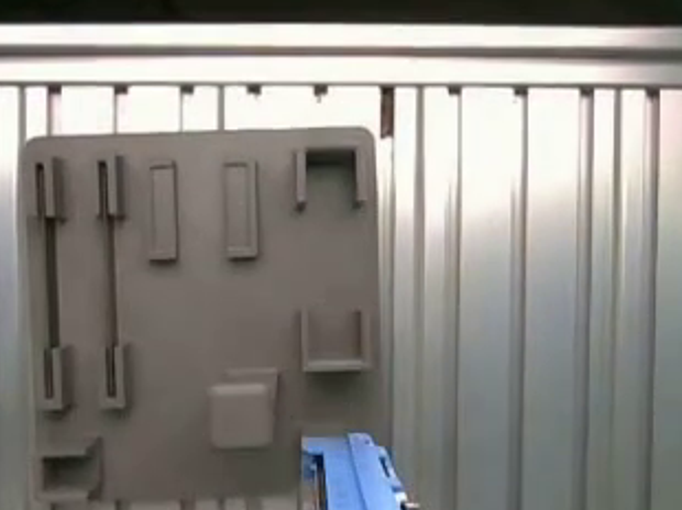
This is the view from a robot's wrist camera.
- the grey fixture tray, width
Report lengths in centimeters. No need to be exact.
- 20 centimetres
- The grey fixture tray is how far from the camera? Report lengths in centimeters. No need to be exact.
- 51 centimetres
